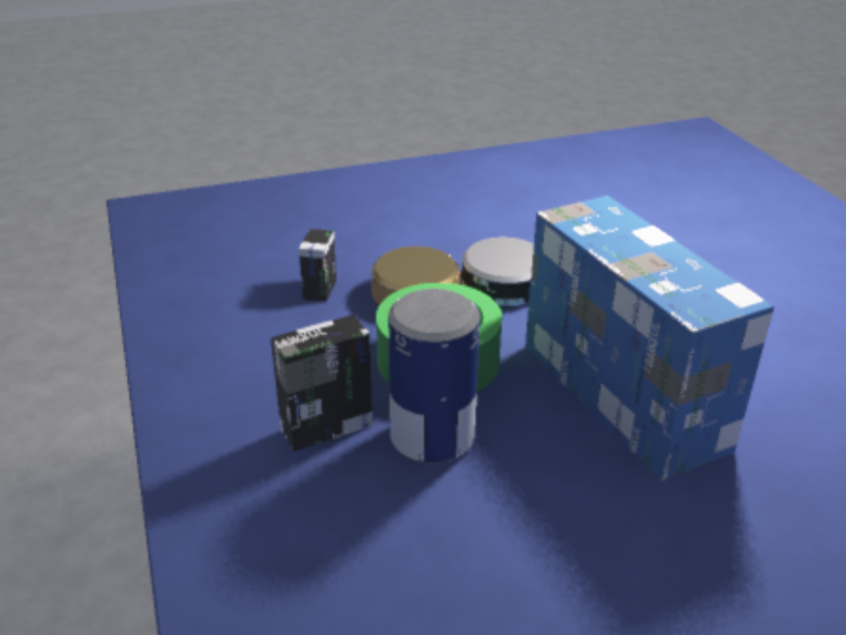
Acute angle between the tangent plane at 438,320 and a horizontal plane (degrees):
0
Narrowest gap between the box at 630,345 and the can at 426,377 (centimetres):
10
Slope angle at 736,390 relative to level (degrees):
90
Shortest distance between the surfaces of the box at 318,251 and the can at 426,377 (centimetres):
19
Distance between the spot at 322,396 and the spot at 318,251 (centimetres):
20
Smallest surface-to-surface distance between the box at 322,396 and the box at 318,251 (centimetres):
16
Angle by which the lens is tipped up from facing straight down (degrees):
56
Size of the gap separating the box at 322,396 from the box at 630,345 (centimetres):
17
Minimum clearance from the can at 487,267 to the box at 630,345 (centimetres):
5
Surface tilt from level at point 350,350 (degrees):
89
